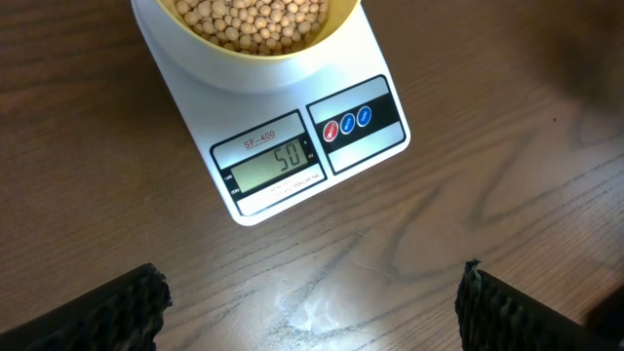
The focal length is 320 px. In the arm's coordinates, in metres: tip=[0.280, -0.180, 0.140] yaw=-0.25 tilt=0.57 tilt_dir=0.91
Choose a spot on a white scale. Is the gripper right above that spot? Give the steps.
White scale: pixel (287, 140)
Where the gripper would land: (264, 232)
Gap right in the picture ≈ 0.012 m
Gap up in the picture ≈ 0.066 m
Picture right, in the arm's axes = (cos(yaw), sin(yaw)) = (cos(-0.25), sin(-0.25)) = (0.969, -0.247)
Picture up, in the arm's axes = (-sin(yaw), cos(yaw)) = (0.247, 0.969)
Move = gap right × picture right + gap up × picture up = 0.012 × (0.969, -0.247) + 0.066 × (0.247, 0.969) = (0.028, 0.061) m
New position = tip + move = (0.280, -0.180) + (0.028, 0.061) = (0.308, -0.119) m
Length of the move = √(0.028² + 0.061²) = 0.067 m
Lined up (within 0.02 m)? 0.067 ≥ 0.02, so no
